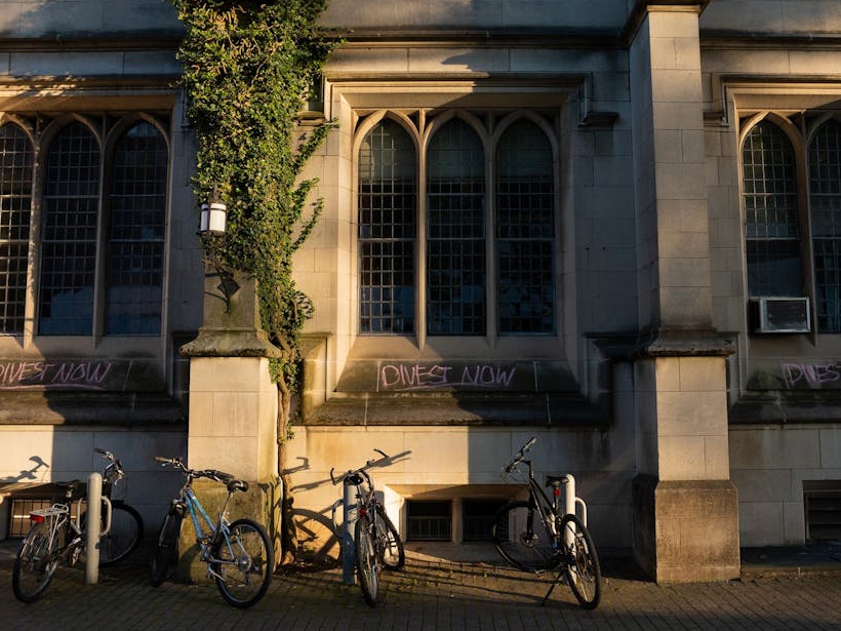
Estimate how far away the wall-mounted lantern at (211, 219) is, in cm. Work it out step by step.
Endpoints: (213, 202), (213, 235)
Physical span ≈ 34.8 cm
Span in the image = 235 - 202 = 33 px
Focal length ≈ 720 px
Distance = focal length · physical span / span in the image = 720 · 34.8 / 33 = 759.3 cm
